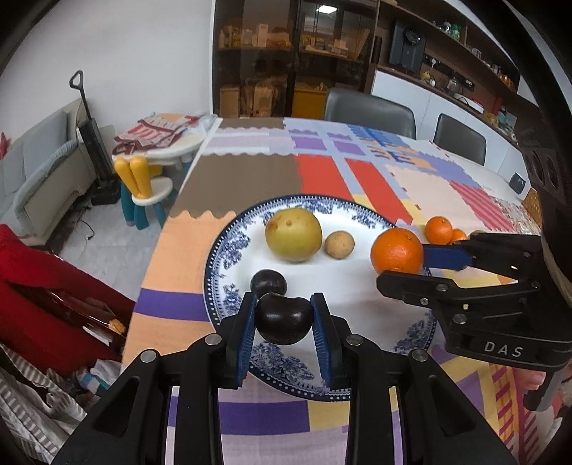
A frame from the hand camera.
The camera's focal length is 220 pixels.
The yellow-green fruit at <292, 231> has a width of 48 mm.
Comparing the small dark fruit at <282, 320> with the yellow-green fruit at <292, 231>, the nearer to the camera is the small dark fruit.
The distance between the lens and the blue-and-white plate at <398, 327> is 158 mm.
